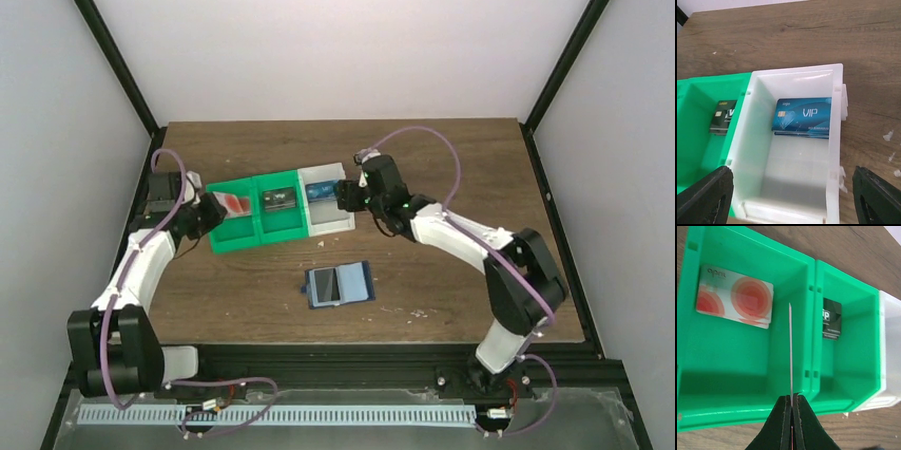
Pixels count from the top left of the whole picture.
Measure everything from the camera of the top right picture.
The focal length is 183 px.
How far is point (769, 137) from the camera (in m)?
0.27
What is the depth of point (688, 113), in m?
0.28
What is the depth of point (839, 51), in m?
0.32
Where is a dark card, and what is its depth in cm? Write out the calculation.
Position in the image: (723, 116)
Edges: (716, 134), (727, 100)
Apparent span = √((727 − 716)² + (134 − 100)²) = 36 px
True span ≈ 6.1 cm
Depth = focal length × true span / apparent span = 183 × 6.1 / 36 = 31.0 cm
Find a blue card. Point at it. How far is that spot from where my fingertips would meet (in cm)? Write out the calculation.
Where the fingertips would meet: at (792, 177), depth ≈ 9.5 cm
Blue card: at (802, 116), depth ≈ 25.8 cm
Ahead = object depth − fingertip depth = 25.8 − 9.5 = 16.3 cm
Right of the fingertips ≈ 1.7 cm
Down from the fingertips ≈ -2.7 cm
Distance = √(ahead² + right² + down²) = √(16.3² + 1.7² + (-2.7)²) = 16.6 cm
